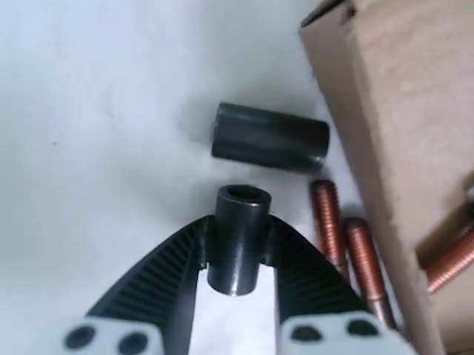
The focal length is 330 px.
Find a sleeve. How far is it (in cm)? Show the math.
Location: (238, 244)
Opposite edges: (228, 294), (248, 185)
Size in pixels = √((248 - 228)² + (294 - 185)²) = 111 px
Physical size ≈ 4.1 cm
Distance = focal length · physical size / size in pixels = 330 · 4.1 / 111 = 12.2 cm
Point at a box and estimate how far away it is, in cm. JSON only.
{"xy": [400, 111], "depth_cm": 12.9}
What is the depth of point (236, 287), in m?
0.121
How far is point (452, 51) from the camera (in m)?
0.124
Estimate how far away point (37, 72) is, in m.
0.118
